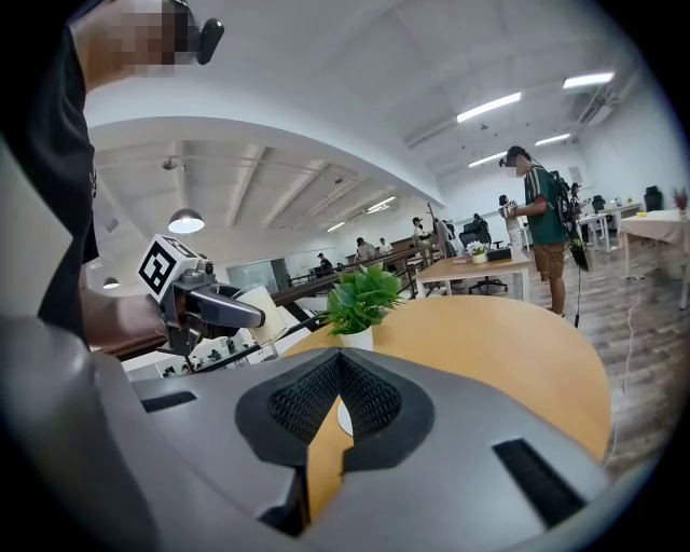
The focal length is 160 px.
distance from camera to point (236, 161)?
About 267.9 centimetres.
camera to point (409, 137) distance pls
That's 313.1 centimetres.
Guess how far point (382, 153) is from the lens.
It's roughly 220.4 centimetres from the lens.
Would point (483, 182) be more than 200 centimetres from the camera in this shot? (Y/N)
Y
